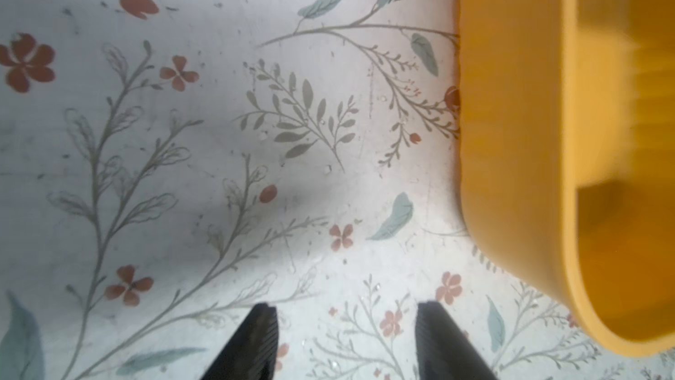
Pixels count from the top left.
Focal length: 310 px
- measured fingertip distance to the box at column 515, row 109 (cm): 9.5
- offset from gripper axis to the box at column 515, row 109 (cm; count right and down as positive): 6.7, -4.6
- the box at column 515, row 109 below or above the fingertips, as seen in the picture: above
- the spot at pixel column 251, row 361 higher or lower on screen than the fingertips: lower
